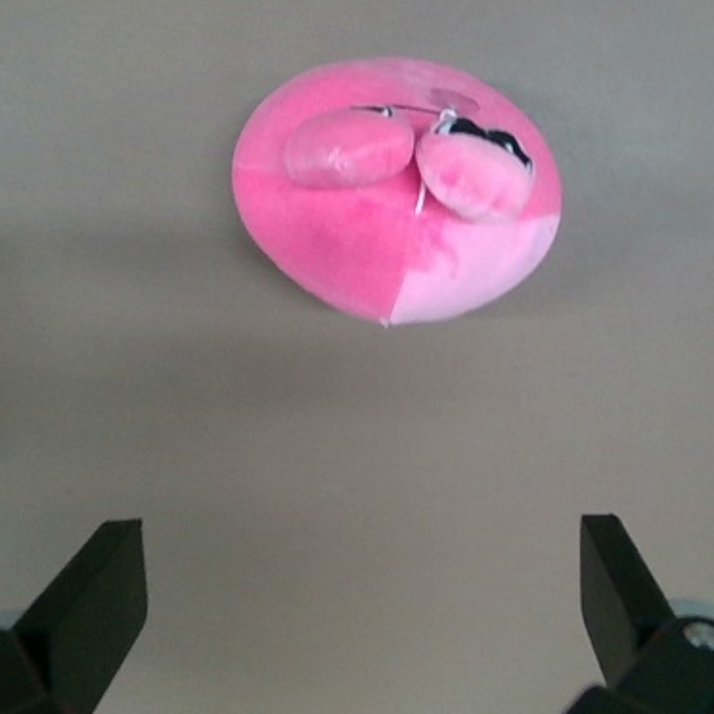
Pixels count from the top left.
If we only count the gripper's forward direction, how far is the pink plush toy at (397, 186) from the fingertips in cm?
19.2 cm
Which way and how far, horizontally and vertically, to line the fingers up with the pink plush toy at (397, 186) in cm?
right: 0.6 cm; up: 7.1 cm
